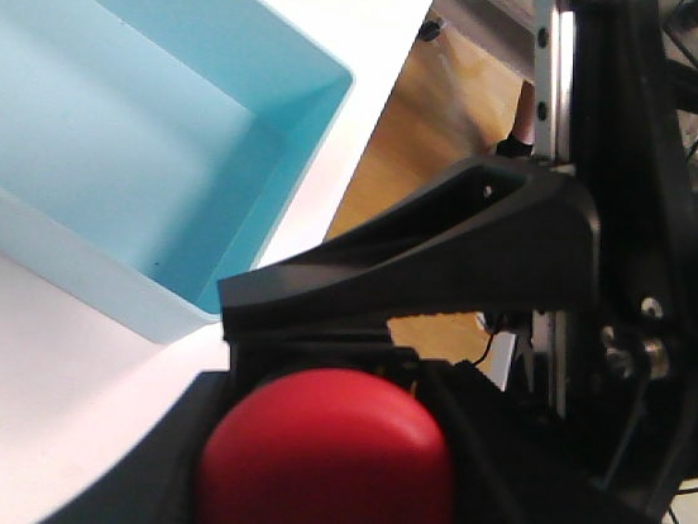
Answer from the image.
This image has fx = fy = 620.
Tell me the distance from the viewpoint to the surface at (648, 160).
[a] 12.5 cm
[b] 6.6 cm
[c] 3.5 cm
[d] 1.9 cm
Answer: [a] 12.5 cm
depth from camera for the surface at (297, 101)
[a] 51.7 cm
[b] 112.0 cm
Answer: [a] 51.7 cm
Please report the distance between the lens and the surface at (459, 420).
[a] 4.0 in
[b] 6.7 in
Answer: [a] 4.0 in
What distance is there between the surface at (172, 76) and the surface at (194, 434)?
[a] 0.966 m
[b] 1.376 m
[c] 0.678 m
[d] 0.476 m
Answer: [d] 0.476 m
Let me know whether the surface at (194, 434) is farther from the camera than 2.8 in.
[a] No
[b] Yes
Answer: [b] Yes
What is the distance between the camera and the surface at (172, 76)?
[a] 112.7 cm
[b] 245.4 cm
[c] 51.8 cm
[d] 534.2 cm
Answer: [c] 51.8 cm
